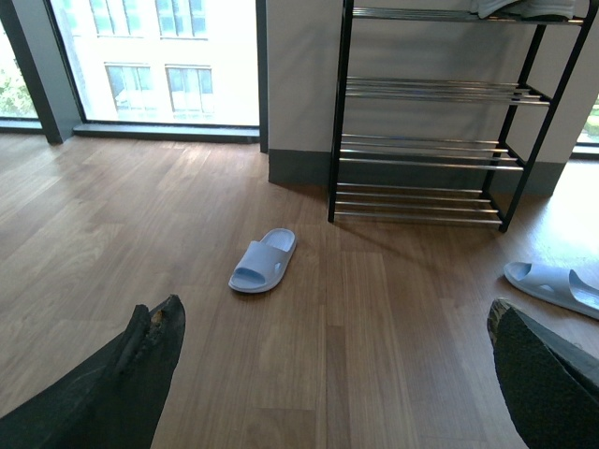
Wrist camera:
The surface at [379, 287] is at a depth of 863 millimetres.
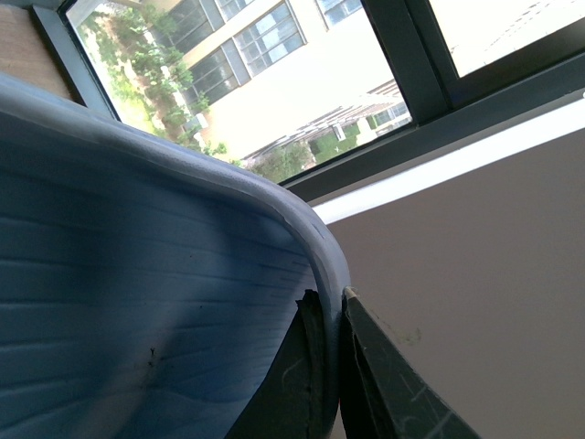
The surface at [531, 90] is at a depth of 491 millimetres.
